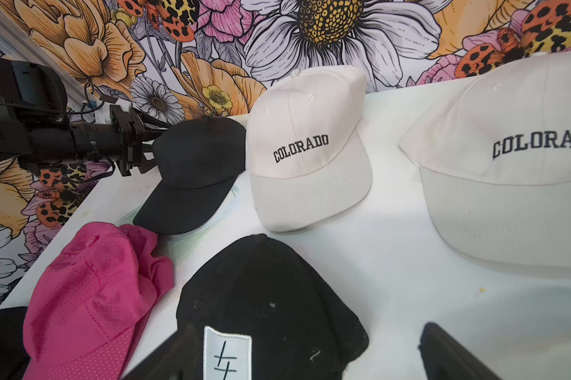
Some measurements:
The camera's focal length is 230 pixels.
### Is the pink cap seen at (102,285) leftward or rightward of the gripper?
left

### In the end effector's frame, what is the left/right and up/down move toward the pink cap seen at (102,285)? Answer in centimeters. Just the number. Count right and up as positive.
(-24.5, -11.8)

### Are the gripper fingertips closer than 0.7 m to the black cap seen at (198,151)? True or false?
True

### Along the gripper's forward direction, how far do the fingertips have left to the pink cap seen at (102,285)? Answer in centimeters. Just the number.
13.7

